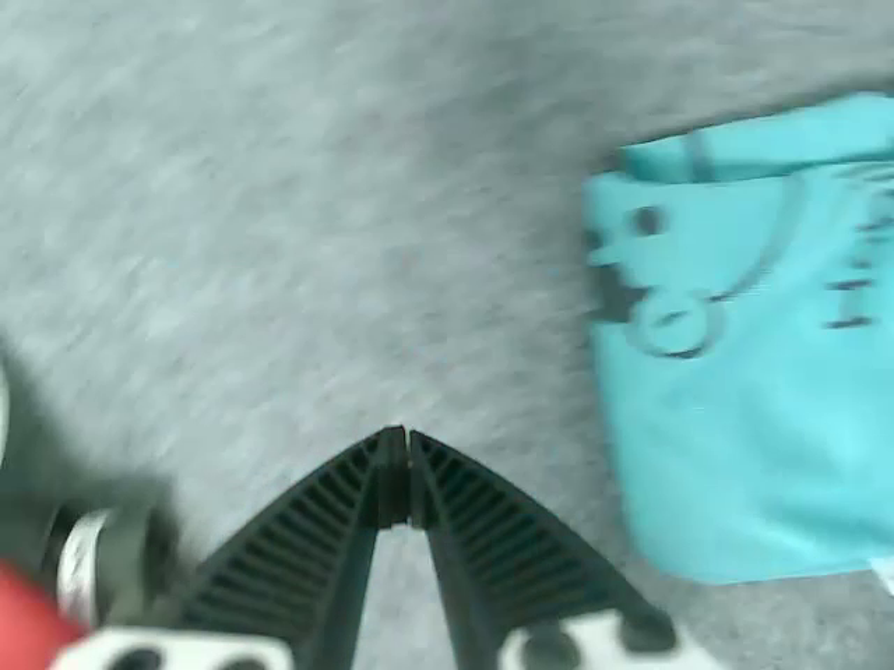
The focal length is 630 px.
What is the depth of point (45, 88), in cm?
19.7
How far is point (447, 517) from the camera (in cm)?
10.4
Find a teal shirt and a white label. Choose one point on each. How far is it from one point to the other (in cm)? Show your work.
Teal shirt: pixel (743, 250), depth ≈ 20.2 cm
White label: pixel (76, 579), depth ≈ 19.3 cm
Offset across the image ≈ 22.9 cm
Depth offset = 20.2 − 19.3 = 0.9 cm
Distance = √(offset across the image² + depth offset²) = √(22.9² + 0.9²) = 22.9 cm
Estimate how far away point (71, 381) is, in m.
0.228
